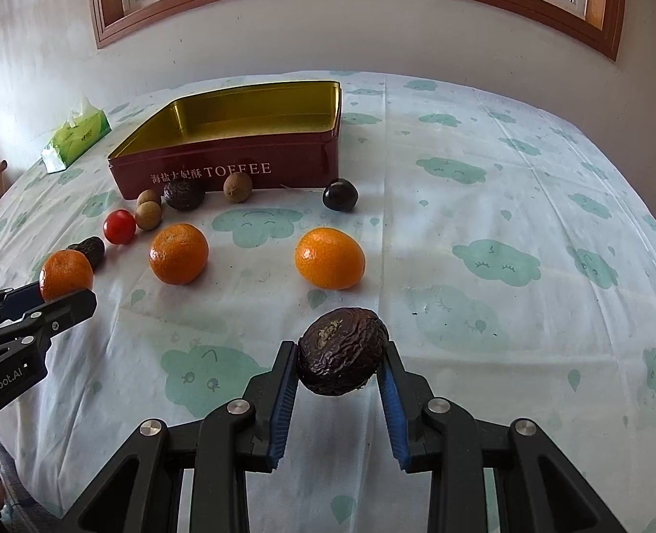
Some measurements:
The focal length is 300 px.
the spot at pixel (298, 459) depth value = 11.6 cm
Distance (the cloud-patterned tablecloth at pixel (508, 256), the wrinkled dark passion fruit at pixel (342, 351)) = 16.4 cm
point-to-point distance the spot at pixel (179, 104)–the spot at pixel (298, 459) = 43.6 cm
the wrinkled dark passion fruit at pixel (342, 351) observed depth = 10.2 cm
